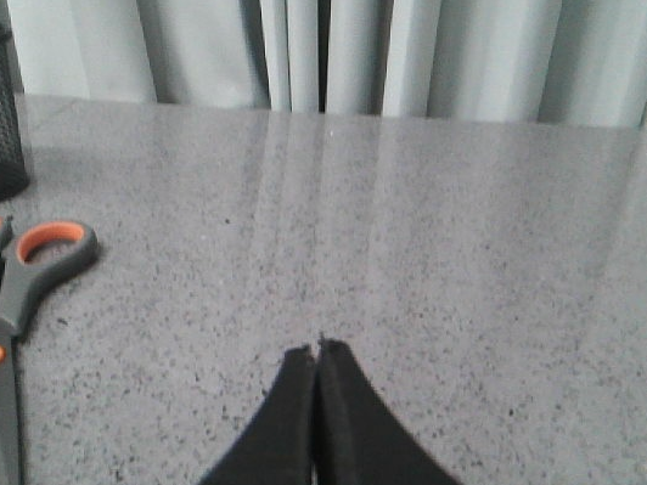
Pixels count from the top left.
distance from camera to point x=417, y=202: 40.8 cm.
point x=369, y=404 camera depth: 8.9 cm.
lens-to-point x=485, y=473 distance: 20.4 cm.
